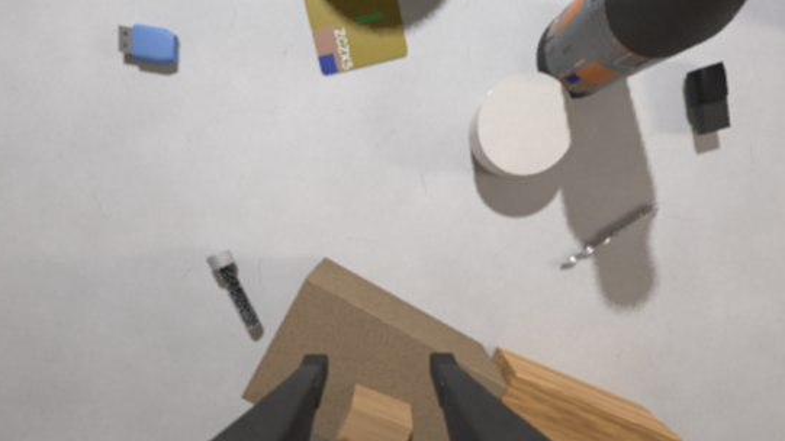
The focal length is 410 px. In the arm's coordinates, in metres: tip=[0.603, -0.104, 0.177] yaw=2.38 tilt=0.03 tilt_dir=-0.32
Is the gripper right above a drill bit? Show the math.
Drill bit: pixel (614, 234)
Spot straight below the gripper: (383, 280)
Gap right in the picture ≈ 0.151 m
Gap up in the picture ≈ 0.031 m
Picture right, in the arm's axes = (cos(yaw), sin(yaw)) = (cos(2.38), sin(2.38)) = (-0.724, 0.690)
Picture up, in the arm's axes = (-sin(yaw), cos(yaw)) = (-0.690, -0.724)
Move = gap right × picture right + gap up × picture up = 0.151 × (-0.724, 0.690) + 0.031 × (-0.690, -0.724) = (-0.131, 0.082) m
Goal = tip + move = (0.603, -0.104) + (-0.131, 0.082) = (0.472, -0.022) m
Distance to move = √((-0.131)² + 0.082²) = 0.155 m
Lined up (within 0.02 m)? 0.155 ≥ 0.02, so no
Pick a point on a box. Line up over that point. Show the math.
Box: pixel (375, 360)
Spot straight below the gripper: (383, 280)
Gap right in the picture ≈ -0.004 m
Gap up in the picture ≈ -0.030 m
Picture right, in the arm's axes = (cos(yaw), sin(yaw)) = (cos(2.38), sin(2.38)) = (-0.724, 0.690)
Picture up, in the arm's axes = (-sin(yaw), cos(yaw)) = (-0.690, -0.724)
Move = gap right × picture right + gap up × picture up = -0.004 × (-0.724, 0.690) + (-0.030) × (-0.690, -0.724) = (0.024, 0.019) m
Goal = tip + move = (0.603, -0.104) + (0.024, 0.019) = (0.627, -0.085) m
Distance to move = √(0.024² + 0.019²) = 0.031 m
Lined up already (within 0.02 m)? 0.031 ≥ 0.02, so no
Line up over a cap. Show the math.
Cap: pixel (523, 125)
Spot straight below the gripper: (383, 280)
Gap right in the picture ≈ 0.079 m
Gap up in the picture ≈ 0.095 m
Picture right, in the arm's axes = (cos(yaw), sin(yaw)) = (cos(2.38), sin(2.38)) = (-0.724, 0.690)
Picture up, in the arm's axes = (-sin(yaw), cos(yaw)) = (-0.690, -0.724)
Move = gap right × picture right + gap up × picture up = 0.079 × (-0.724, 0.690) + 0.095 × (-0.690, -0.724) = (-0.123, -0.014) m
Goal = tip + move = (0.603, -0.104) + (-0.123, -0.014) = (0.480, -0.118) m
Distance to move = √((-0.123)² + (-0.014)²) = 0.124 m
Lined up already (within 0.02 m)? 0.124 ≥ 0.02, so no
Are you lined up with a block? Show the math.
Block: pixel (375, 424)
Spot straight below the gripper: (383, 280)
Gap right in the picture ≈ -0.003 m
Gap up in the picture ≈ -0.052 m
Picture right, in the arm's axes = (cos(yaw), sin(yaw)) = (cos(2.38), sin(2.38)) = (-0.724, 0.690)
Picture up, in the arm's axes = (-sin(yaw), cos(yaw)) = (-0.690, -0.724)
Move = gap right × picture right + gap up × picture up = -0.003 × (-0.724, 0.690) + (-0.052) × (-0.690, -0.724) = (0.038, 0.036) m
Goal = tip + move = (0.603, -0.104) + (0.038, 0.036) = (0.641, -0.068) m
Distance to move = √(0.038² + 0.036²) = 0.052 m
Lined up (within 0.02 m)? 0.052 ≥ 0.02, so no
